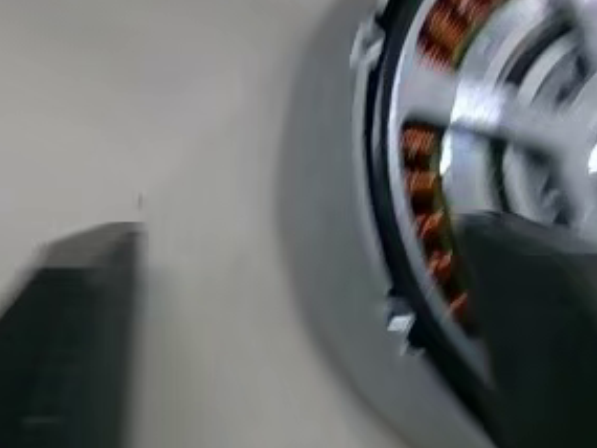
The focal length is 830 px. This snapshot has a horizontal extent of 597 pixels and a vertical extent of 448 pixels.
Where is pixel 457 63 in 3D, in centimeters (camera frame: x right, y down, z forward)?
(2.2, -2.3, 11.8)

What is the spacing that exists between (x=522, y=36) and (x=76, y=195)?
0.069 m

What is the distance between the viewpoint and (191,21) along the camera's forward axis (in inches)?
4.94

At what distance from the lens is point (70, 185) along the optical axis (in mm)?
114

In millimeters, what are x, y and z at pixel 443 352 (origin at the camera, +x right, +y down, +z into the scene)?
(18, 16, 109)

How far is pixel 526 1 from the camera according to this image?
0.122m

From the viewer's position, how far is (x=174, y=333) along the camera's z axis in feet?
0.377

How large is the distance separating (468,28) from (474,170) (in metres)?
0.022

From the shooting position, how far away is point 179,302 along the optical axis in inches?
4.58

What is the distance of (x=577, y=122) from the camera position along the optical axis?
0.391 feet

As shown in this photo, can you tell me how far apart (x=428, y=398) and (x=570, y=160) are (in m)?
0.038

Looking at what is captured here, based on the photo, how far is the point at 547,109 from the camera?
121 millimetres

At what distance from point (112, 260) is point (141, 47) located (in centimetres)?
4.2

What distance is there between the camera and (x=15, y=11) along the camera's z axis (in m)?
0.116

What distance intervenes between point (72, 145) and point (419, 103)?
4.9 cm

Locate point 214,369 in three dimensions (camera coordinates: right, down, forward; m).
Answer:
(-0.012, 0.020, 0.116)

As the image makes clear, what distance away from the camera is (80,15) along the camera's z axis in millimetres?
119

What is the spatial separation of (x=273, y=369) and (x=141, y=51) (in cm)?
5.1
